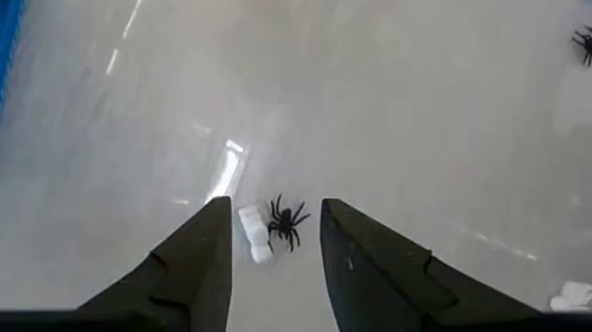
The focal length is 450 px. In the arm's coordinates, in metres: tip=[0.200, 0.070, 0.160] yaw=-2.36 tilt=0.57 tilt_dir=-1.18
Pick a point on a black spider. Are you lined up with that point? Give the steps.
Black spider: at (285, 220)
Going straight down, the gripper lands at: (189, 218)
Gap right in the image ≈ 0.062 m
Gap up in the image ≈ 0.000 m
Image right, in the arm's axes = (cos(yaw), sin(yaw)) = (cos(-2.36), sin(-2.36)) = (-0.710, -0.704)
Image up, in the arm's axes = (-sin(yaw), cos(yaw)) = (0.704, -0.710)
Move = gap right · image right + gap up · image up = 0.062 · (-0.710, -0.704) + 0.000 · (0.704, -0.710) = (-0.044, -0.044) m
Goal = tip + move = (0.200, 0.070) + (-0.044, -0.044) = (0.156, 0.026) m
Distance to move = √((-0.044)² + (-0.044)²) = 0.062 m
Lined up (within 0.02 m)? 0.062 ≥ 0.02, so no
